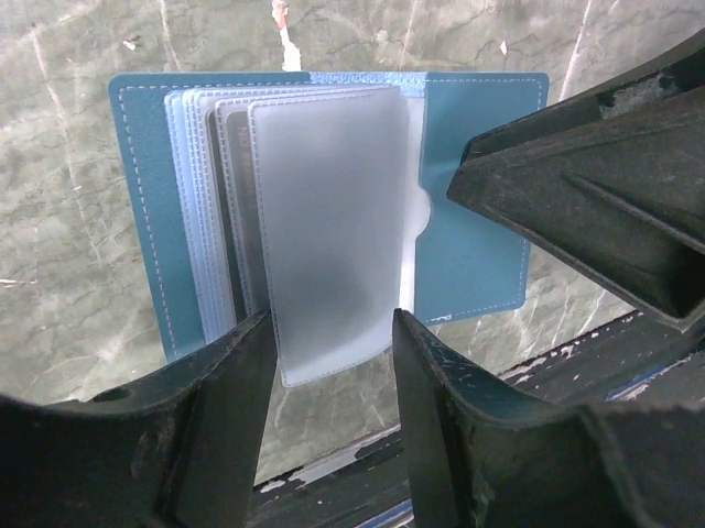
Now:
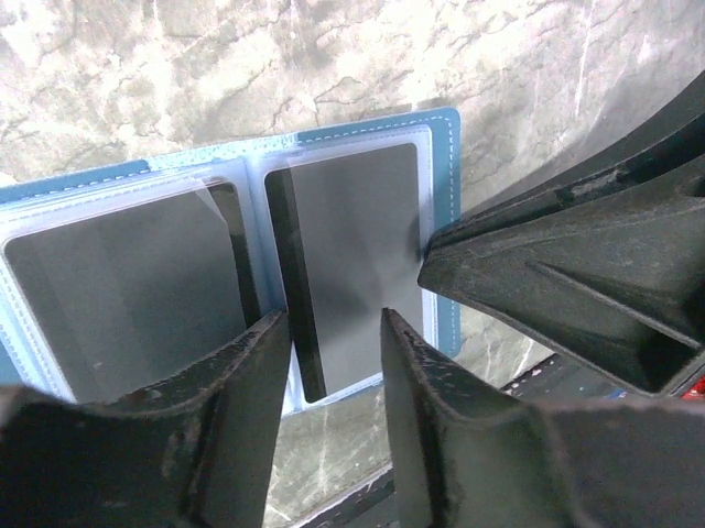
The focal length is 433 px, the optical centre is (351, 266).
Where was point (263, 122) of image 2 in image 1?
[470, 55]
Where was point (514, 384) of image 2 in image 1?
[576, 342]
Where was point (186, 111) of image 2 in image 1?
[424, 31]
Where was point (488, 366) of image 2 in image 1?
[562, 318]
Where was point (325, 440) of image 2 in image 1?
hidden
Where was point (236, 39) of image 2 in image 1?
out of view
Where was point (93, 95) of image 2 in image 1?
[370, 0]
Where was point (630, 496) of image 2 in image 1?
on the gripper
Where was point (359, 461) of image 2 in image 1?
hidden
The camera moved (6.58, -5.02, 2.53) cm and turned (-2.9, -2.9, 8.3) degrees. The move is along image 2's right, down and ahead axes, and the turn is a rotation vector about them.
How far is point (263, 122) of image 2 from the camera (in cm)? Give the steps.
Match in image 1: (470, 55)
Lens distortion: small
With the camera's turn undone = (470, 55) rotated by (2.9, 2.9, -8.3) degrees = (463, 7)
Shift in x = 463 - 263 = 200 px
Pixels from centre = 463 - 351 = 112 px
Depth = (focal length * move right - pixels from centre * move ahead) / shift = (433 * 6.58 - 112 * 2.53) / 200 = (2849.14 - 283.36) / 200 = 2565.78 / 200 = 12.8 cm
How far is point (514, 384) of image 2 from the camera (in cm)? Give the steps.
Match in image 1: (576, 342)
Lens distortion: small
With the camera's turn undone = (576, 342) rotated by (2.9, 2.9, -8.3) degrees = (610, 286)
Shift in y = 286 - 384 = -98 px
Pixels from centre = 286 - 266 = 20 px
Depth = (focal length * move down - pixels from centre * move ahead) / shift = (433 * (-5.02) - 20 * 2.53) / (-98) = (-2173.66 - 50.6) / (-98) = -2224.26 / (-98) = 22.7 cm
